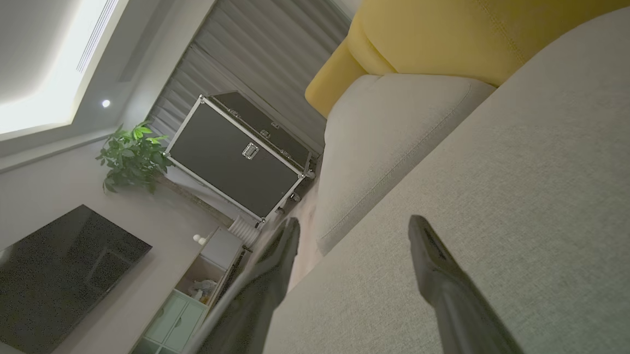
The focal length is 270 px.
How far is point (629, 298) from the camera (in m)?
0.132
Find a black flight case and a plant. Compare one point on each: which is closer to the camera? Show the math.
Black flight case: at (240, 154), depth ≈ 257.7 cm
Plant: at (131, 154), depth ≈ 283.5 cm
Comparison: 257.7 < 283.5
Closer: black flight case
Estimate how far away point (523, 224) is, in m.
0.202
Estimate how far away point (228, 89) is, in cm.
333.4
